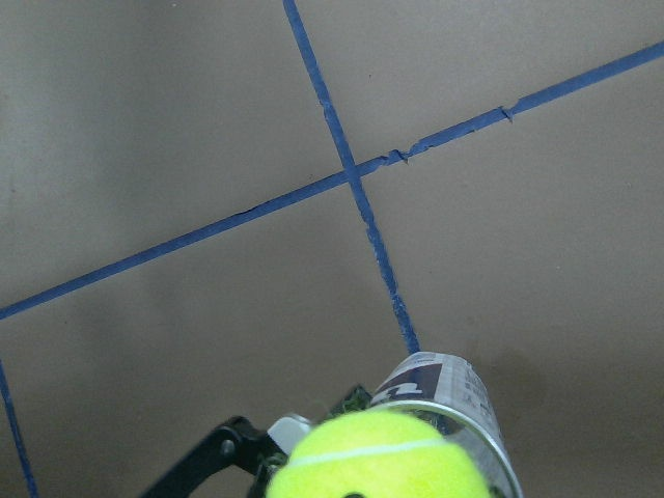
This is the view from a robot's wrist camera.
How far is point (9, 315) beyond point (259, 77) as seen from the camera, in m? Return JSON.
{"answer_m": 0.06}
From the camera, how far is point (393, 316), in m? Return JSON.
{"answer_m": 0.38}
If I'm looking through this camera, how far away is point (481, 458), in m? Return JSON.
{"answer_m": 0.19}
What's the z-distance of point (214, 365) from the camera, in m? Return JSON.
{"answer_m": 0.42}
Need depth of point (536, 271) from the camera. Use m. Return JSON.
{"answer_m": 0.36}
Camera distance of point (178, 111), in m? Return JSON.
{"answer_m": 0.43}
